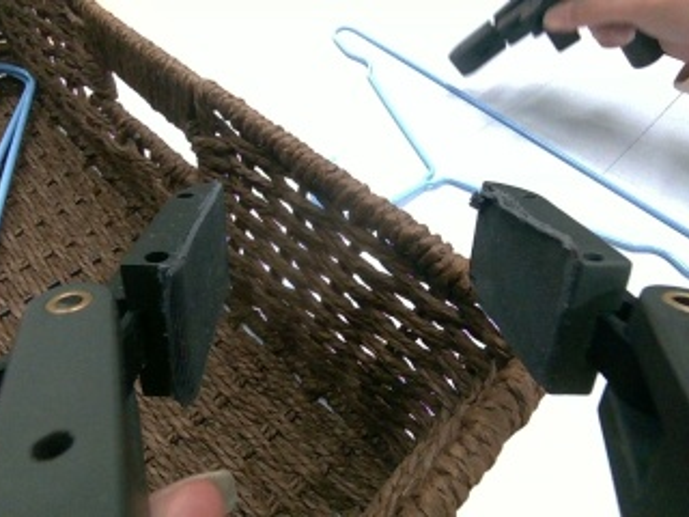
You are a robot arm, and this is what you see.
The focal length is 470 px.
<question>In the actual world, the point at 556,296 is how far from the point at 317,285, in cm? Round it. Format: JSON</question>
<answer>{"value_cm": 10}</answer>
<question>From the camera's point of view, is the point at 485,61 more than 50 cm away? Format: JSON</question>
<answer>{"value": false}</answer>
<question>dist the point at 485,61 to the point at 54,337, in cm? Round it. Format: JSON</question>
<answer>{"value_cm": 39}</answer>
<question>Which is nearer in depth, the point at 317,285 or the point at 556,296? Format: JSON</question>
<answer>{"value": "point at 556,296"}</answer>
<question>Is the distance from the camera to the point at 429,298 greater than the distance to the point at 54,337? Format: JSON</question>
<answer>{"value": true}</answer>
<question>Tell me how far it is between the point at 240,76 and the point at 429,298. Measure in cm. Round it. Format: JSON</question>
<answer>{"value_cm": 31}</answer>
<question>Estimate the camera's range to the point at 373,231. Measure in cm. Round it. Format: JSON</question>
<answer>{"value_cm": 14}</answer>
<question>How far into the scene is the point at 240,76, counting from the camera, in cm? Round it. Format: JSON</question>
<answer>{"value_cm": 38}</answer>
